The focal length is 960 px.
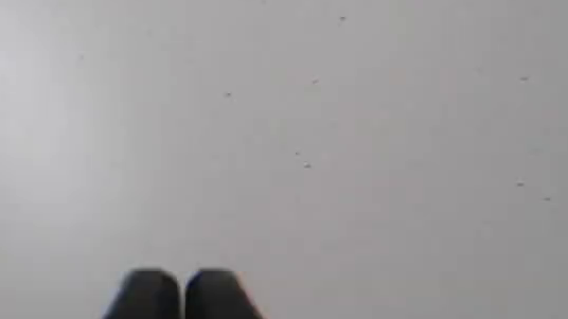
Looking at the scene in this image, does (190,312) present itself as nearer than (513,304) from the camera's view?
Yes

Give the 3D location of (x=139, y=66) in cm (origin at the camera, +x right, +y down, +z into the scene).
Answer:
(-5.5, -3.6, 36.4)

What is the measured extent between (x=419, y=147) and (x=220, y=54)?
0.266 feet

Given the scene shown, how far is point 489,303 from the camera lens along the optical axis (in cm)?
31.8

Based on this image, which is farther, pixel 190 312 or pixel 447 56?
pixel 447 56

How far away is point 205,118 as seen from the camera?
0.353 m

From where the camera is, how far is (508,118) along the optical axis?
1.106ft

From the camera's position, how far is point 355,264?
0.328m

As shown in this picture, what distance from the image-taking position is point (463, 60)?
1.136ft

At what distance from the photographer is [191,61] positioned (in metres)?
0.361

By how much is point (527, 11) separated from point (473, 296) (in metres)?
0.104

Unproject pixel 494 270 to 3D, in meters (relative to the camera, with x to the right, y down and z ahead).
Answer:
(0.067, 0.035, 0.321)

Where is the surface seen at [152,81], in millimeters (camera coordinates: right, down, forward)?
(-50, -30, 361)

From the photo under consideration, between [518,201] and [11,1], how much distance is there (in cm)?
21.1

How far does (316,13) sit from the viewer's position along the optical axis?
14.12 inches

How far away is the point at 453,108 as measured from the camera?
0.341 meters

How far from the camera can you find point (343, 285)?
0.326 metres

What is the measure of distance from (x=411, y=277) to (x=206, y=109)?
0.095m

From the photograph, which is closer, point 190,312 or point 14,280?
point 190,312

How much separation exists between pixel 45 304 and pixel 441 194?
0.470ft

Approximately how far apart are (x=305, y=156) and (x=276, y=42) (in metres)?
0.046
